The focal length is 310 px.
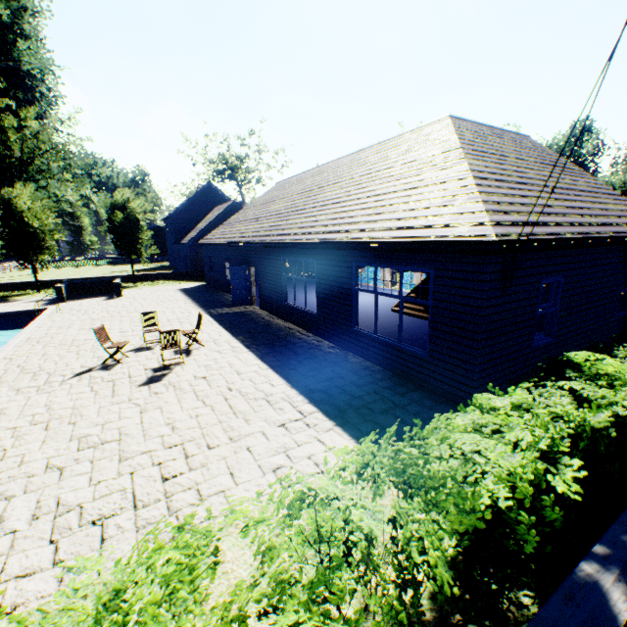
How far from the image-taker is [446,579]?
5.95ft

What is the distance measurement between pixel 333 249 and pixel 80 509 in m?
8.37

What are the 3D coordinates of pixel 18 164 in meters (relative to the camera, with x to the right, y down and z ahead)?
(-33.51, -16.95, 35.56)

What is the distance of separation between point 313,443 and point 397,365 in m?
3.55

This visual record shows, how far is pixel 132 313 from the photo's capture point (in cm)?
1616

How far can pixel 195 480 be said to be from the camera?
479 cm

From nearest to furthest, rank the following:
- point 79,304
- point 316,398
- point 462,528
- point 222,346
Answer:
1. point 462,528
2. point 316,398
3. point 222,346
4. point 79,304

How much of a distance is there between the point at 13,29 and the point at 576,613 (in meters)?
60.0

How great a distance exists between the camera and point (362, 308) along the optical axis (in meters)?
16.3

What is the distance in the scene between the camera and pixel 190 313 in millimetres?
16078

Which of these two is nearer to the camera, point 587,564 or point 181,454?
point 587,564

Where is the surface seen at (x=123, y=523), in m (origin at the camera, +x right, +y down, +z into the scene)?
(-2.47, 2.73, 4.08)

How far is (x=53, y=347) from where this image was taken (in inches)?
440

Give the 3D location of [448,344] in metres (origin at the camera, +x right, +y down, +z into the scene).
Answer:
(2.91, 0.67, 6.78)

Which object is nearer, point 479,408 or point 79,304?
point 479,408

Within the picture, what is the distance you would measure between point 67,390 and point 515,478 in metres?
9.47

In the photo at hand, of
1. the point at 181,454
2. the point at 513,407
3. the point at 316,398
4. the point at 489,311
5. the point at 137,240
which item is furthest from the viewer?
the point at 137,240

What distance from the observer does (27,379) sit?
28.0 ft

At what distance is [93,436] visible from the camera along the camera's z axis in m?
5.95

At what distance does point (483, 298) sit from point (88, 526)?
23.3 ft

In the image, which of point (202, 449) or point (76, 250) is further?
point (76, 250)

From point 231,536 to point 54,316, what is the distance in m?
17.3

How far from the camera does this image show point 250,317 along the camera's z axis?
1477cm
